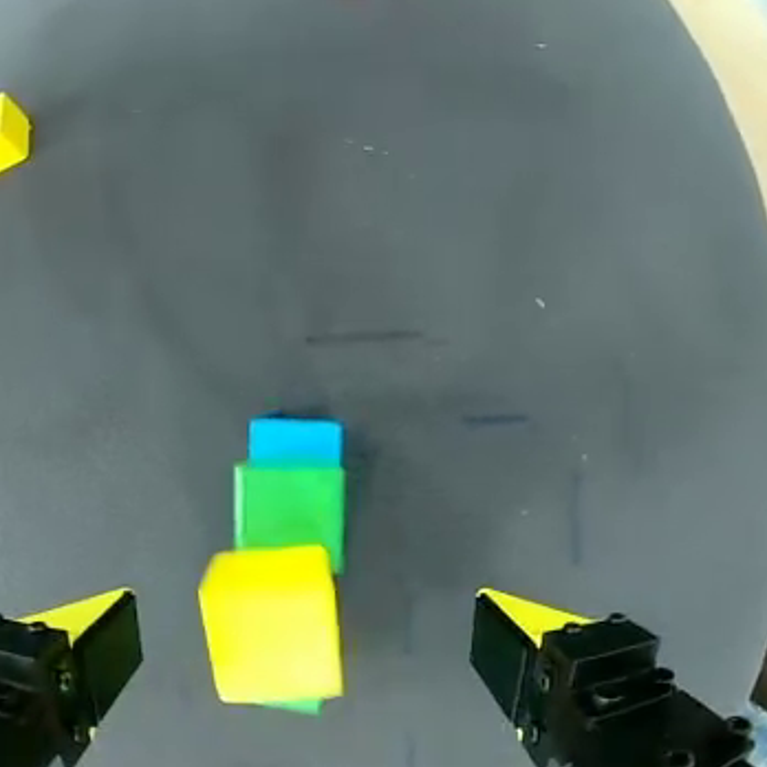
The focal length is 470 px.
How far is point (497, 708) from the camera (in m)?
0.19
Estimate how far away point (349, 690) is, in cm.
18.9
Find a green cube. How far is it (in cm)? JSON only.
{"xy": [287, 505], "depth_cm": 12.7}
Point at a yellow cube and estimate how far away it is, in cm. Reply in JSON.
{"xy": [267, 598], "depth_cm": 9.7}
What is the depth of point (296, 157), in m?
0.18
